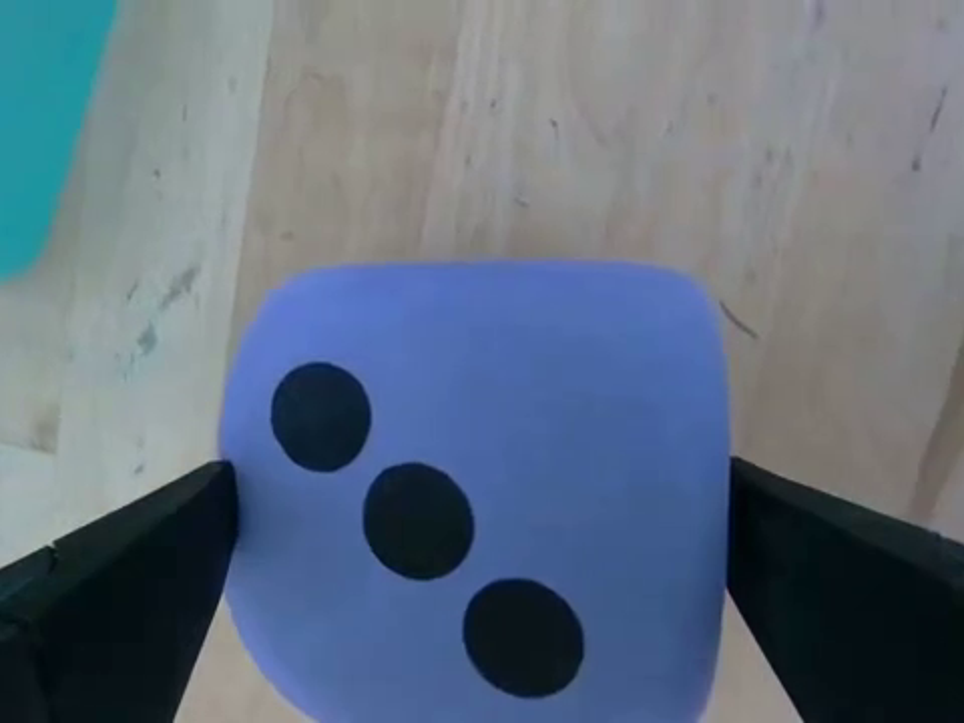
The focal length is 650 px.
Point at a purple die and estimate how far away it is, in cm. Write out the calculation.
Position in the image: (474, 410)
Endpoints: (239, 493), (726, 493)
Apparent span = 726 - 239 = 487 px
Actual span ≈ 7.7 cm
Depth = focal length * actual span / apparent span = 650 * 7.7 / 487 = 10.3 cm
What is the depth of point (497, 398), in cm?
10.3
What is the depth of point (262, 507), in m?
0.108
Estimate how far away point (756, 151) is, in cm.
13.7
